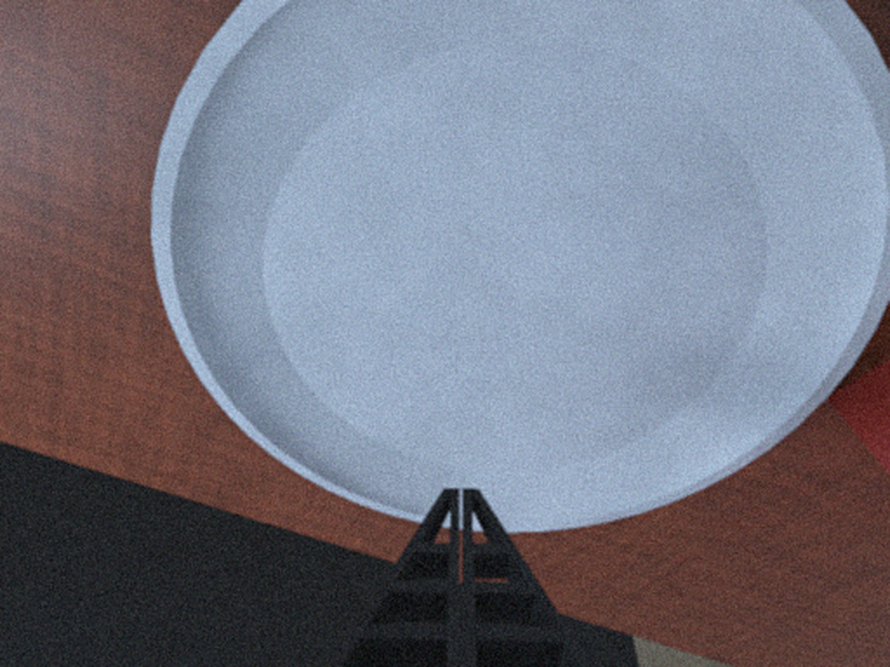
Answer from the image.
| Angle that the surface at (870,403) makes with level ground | 90° |
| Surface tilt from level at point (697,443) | 24° |
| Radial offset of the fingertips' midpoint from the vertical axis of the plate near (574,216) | 23mm |
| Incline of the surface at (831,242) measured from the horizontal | 25° |
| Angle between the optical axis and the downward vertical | 37° |
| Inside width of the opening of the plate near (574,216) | 180mm |
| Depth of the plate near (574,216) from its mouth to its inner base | 10mm |
